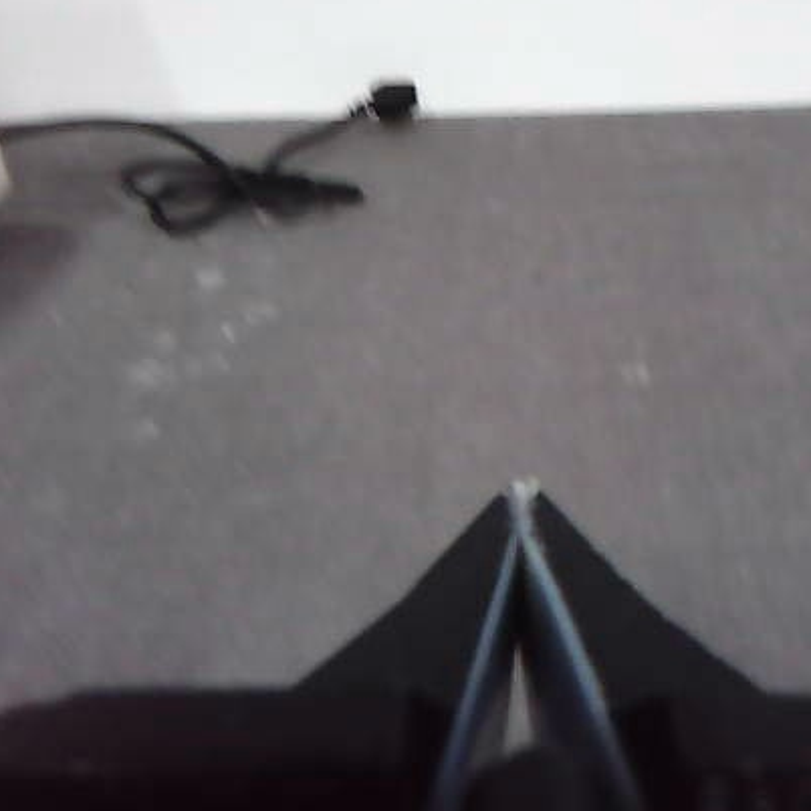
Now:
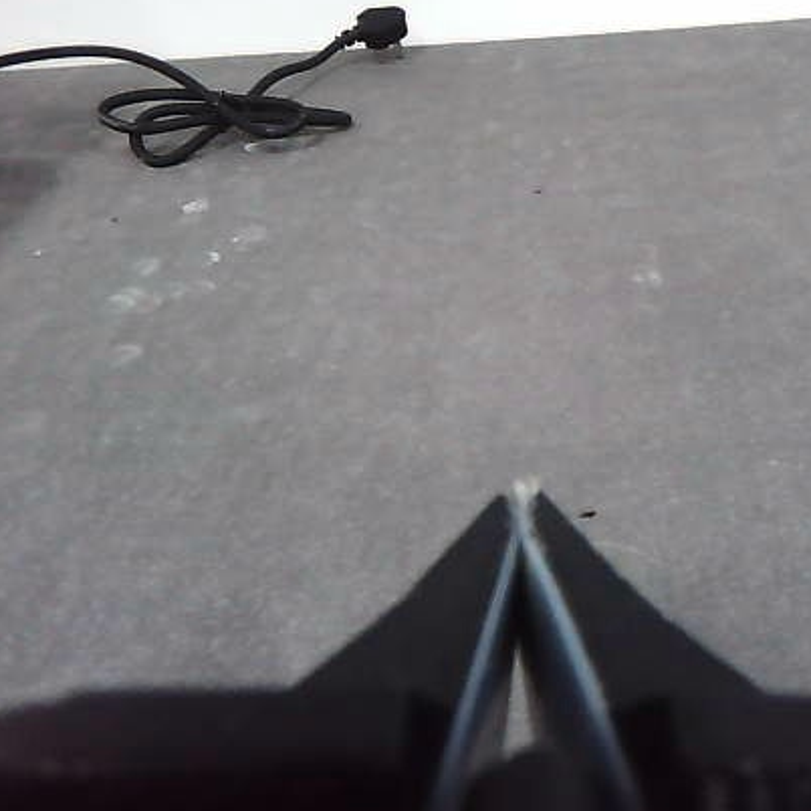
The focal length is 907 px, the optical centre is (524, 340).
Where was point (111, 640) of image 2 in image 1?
hidden
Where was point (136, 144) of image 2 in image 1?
[154, 211]
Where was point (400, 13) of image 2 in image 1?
[411, 89]
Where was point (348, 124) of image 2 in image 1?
[357, 197]
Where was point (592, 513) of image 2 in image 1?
hidden
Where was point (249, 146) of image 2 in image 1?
[262, 216]
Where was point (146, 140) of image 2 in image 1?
[163, 207]
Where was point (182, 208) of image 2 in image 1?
[197, 280]
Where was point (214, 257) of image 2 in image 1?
[227, 333]
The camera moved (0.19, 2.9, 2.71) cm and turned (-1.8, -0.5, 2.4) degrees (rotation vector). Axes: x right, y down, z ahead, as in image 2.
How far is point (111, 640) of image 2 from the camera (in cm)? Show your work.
In image 1: hidden, so can't triangulate
Depth by eye ≈ 25.8 cm
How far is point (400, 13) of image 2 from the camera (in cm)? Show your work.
In image 1: (411, 89)
Lens distortion: small
With the camera's turn undone = (411, 89) rotated by (1.8, 0.5, -2.4) degrees = (407, 63)
Disparity in y = 63 − 13 = 50 px
Pixels from centre = 63 − 340 = -277 px
Depth = (focal length × move down − pixels from centre × move ahead) / disparity = (907 × 2.9 − (-277) × 2.71) / 50 = (2630.3 − (-750.67)) / 50 = 3380.97 / 50 = 67.6 cm
